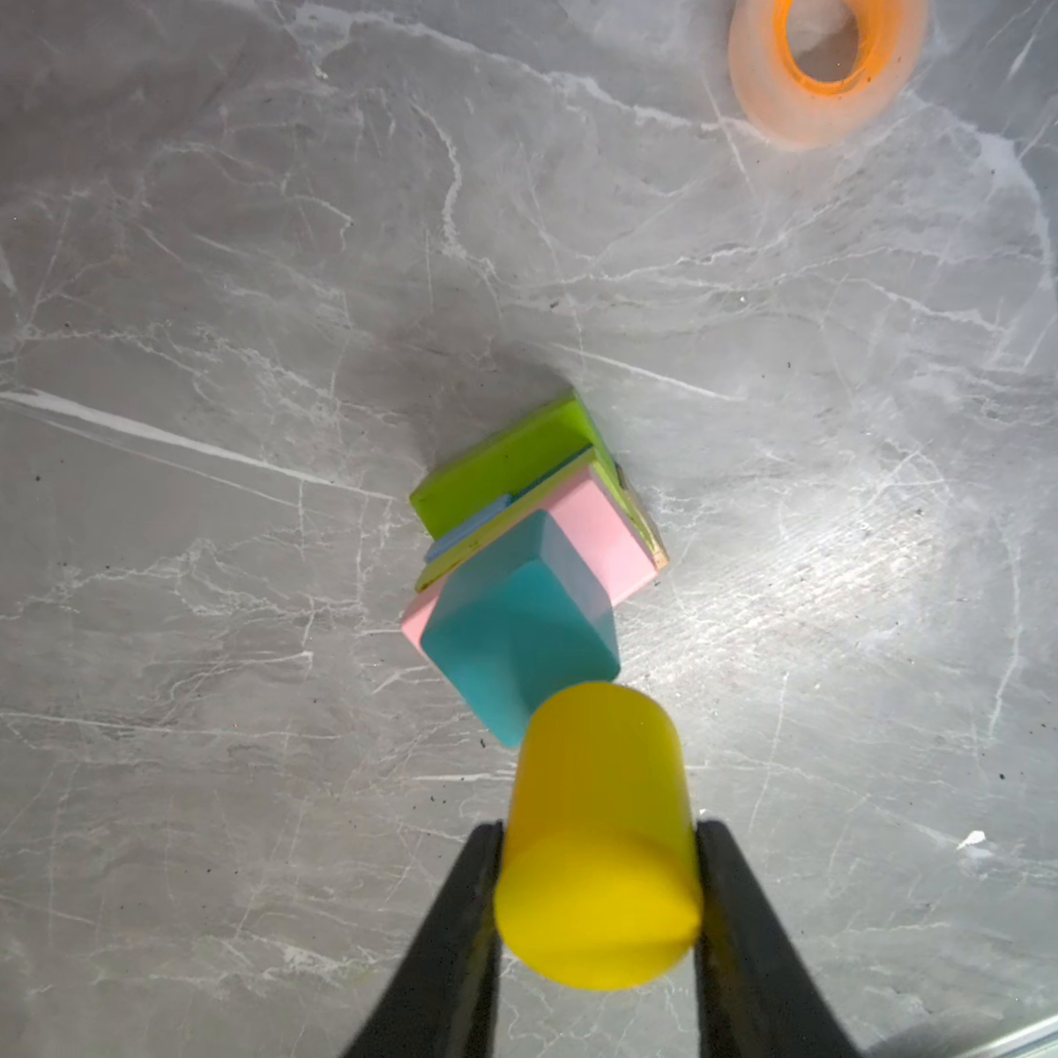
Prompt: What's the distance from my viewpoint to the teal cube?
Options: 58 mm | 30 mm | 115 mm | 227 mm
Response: 115 mm

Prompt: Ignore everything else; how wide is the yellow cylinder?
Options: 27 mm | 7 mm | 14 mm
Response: 27 mm

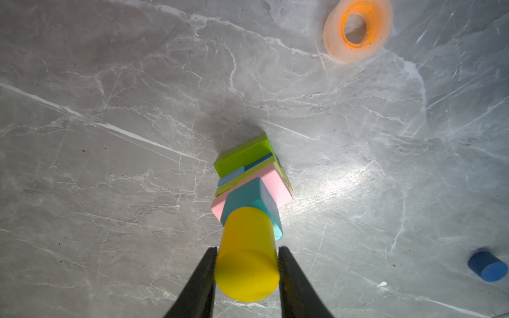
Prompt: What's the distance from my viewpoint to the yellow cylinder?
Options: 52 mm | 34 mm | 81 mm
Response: 81 mm

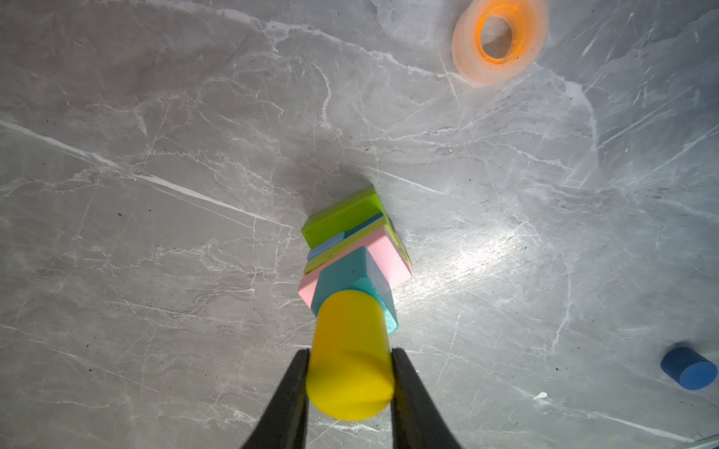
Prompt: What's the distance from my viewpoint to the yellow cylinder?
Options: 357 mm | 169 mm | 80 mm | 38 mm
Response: 80 mm

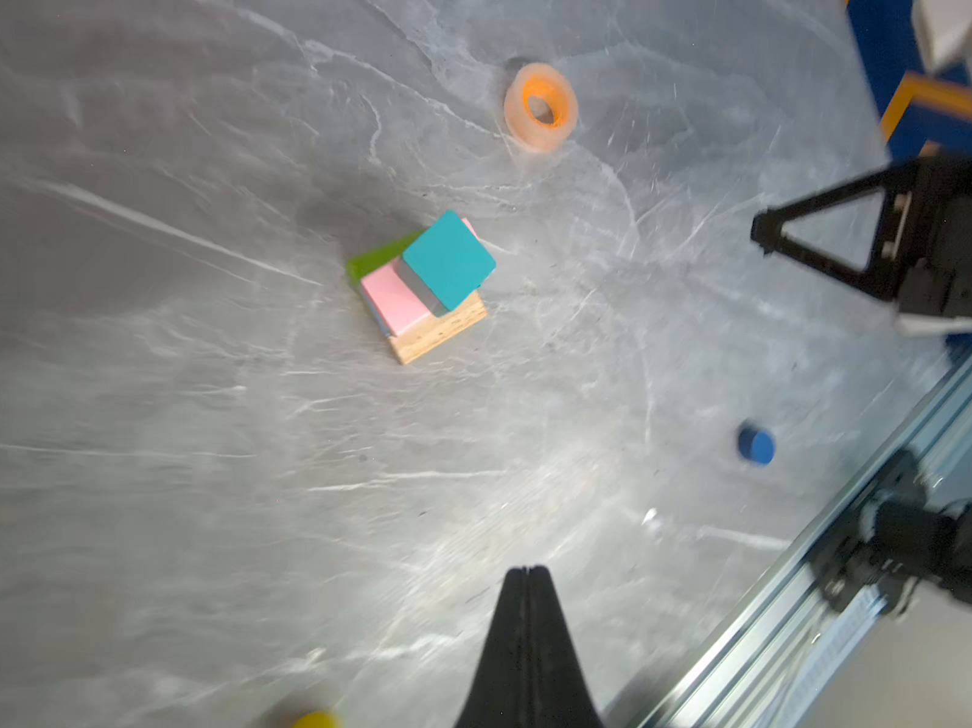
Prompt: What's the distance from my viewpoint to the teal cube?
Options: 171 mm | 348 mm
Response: 171 mm

